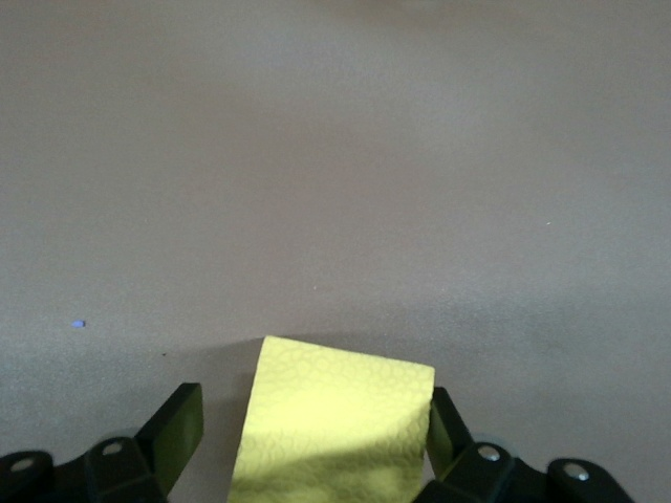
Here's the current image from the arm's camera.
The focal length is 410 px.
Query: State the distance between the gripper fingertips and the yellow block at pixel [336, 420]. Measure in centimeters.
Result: approx. 3.9 cm
